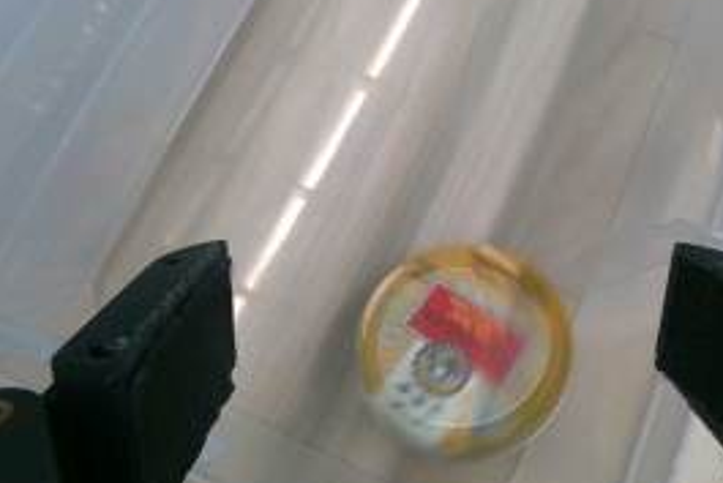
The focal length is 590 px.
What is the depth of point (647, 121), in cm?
24.8
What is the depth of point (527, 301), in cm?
20.4
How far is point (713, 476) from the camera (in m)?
0.213
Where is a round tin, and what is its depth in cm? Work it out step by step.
Position in the image: (465, 337)
Edges: (358, 350), (568, 350)
Span in pixels = 568 - 358 = 210 px
Real span ≈ 7.1 cm
Depth = focal length · real span / span in pixels = 590 · 7.1 / 210 = 19.9 cm
